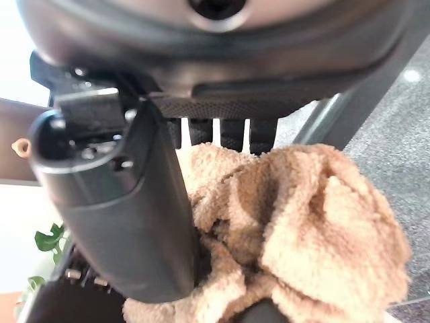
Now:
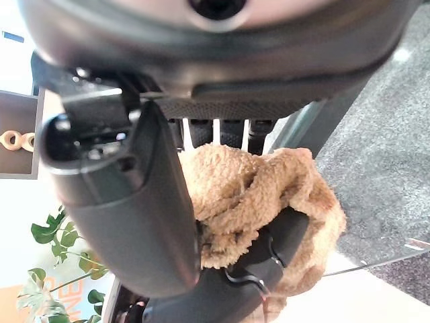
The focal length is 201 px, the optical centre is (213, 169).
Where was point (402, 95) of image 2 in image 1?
[409, 122]
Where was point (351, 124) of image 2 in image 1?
[356, 148]
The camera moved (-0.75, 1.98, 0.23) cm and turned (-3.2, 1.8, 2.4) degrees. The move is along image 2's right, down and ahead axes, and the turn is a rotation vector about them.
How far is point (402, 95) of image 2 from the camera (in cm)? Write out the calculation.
In image 1: (409, 122)
Lens distortion: small
Without the rotation = (409, 122) rotated by (3.2, -1.8, -2.4) degrees = (398, 104)
Disparity in y = 104 - 95 = 9 px, too small to triangulate
Depth ≈ 47.2 cm
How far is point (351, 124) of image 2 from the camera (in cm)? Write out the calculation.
In image 1: (356, 148)
Lens distortion: small
Without the rotation = (356, 148) rotated by (3.2, -1.8, -2.4) degrees = (347, 131)
Disparity in y = 131 - 124 = 7 px, too small to triangulate
Depth ≈ 56.6 cm
